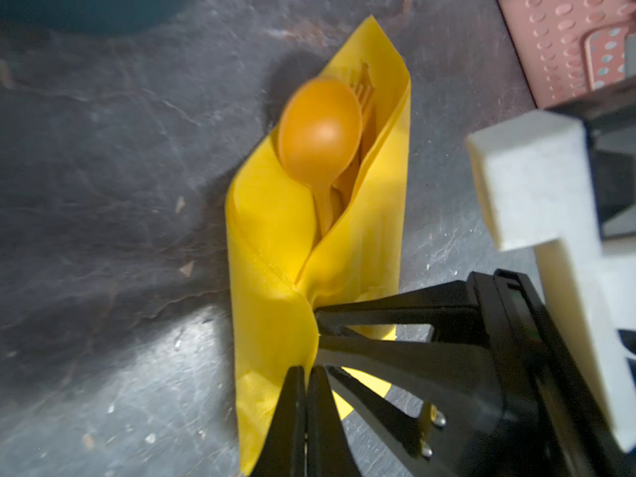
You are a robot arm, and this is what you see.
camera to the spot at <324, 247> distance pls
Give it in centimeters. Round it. 14 cm
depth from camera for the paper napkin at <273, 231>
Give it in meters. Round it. 0.12 m
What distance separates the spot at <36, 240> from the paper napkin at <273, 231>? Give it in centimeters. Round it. 8 cm
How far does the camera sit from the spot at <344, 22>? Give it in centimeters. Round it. 13 cm
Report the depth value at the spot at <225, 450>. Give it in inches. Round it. 5 in
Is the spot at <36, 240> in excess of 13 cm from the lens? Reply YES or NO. NO
